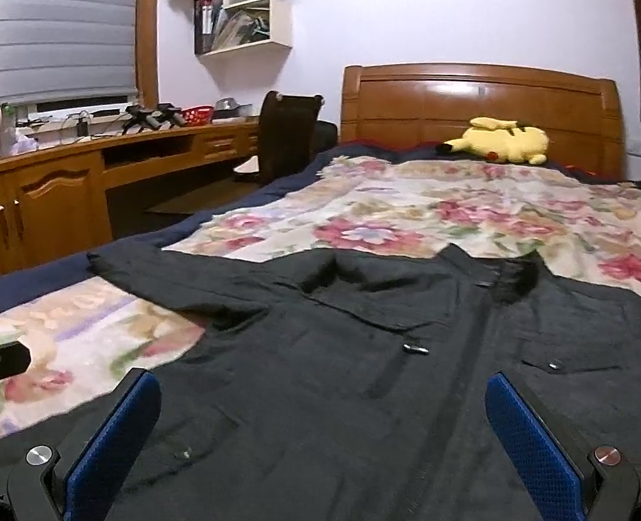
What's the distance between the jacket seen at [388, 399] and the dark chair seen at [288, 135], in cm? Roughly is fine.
Just about 128 cm.

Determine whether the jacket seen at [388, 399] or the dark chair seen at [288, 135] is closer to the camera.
The jacket is the nearer one.

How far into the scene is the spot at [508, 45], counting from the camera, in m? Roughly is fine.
Maybe 1.51 m.

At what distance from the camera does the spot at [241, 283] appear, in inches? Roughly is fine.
Approximately 19 in.

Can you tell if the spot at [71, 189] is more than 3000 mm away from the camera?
nope

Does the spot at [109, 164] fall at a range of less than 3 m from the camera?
yep

